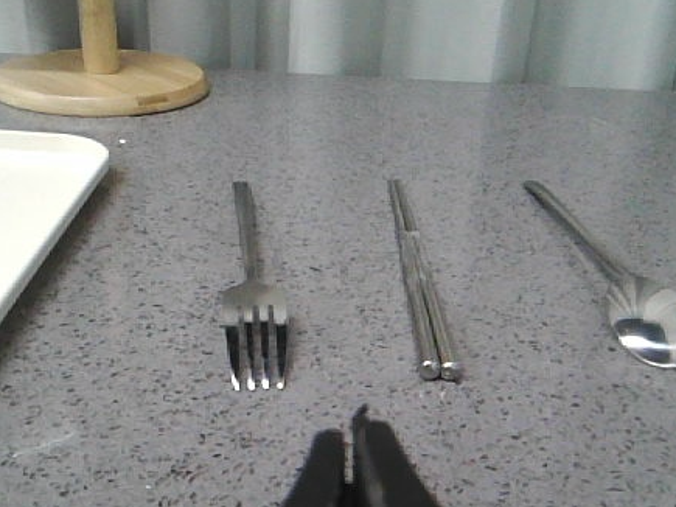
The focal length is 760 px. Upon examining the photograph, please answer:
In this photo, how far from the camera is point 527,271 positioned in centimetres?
34.5

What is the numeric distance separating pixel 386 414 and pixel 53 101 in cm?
35.3

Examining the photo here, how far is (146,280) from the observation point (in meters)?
0.316

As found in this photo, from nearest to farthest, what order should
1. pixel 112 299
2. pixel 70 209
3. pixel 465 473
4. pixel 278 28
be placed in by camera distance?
pixel 465 473
pixel 112 299
pixel 70 209
pixel 278 28

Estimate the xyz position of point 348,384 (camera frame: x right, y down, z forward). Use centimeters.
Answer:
(0.4, 4.5, 26.1)

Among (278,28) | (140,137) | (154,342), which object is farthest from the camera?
(278,28)

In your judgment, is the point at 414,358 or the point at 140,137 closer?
the point at 414,358

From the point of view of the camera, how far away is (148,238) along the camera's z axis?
35.1 cm

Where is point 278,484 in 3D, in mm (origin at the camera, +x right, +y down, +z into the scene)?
(-17, 66, 218)

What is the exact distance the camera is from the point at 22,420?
23.5cm

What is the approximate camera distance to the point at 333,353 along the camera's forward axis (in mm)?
277

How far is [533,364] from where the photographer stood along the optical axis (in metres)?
0.279

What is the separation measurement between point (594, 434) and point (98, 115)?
379mm

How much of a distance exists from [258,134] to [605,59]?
0.326 metres

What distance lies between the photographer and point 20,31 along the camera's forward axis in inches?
24.89

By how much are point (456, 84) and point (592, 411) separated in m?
0.428

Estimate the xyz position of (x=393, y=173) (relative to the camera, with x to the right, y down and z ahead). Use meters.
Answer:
(0.032, -0.046, 0.444)

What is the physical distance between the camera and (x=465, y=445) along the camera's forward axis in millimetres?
237

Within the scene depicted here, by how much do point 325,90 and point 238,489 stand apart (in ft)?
1.403

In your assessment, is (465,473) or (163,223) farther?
(163,223)

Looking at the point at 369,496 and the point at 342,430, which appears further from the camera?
the point at 342,430

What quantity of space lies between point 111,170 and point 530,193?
9.14 inches

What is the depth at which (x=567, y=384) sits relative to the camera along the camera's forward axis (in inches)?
10.62
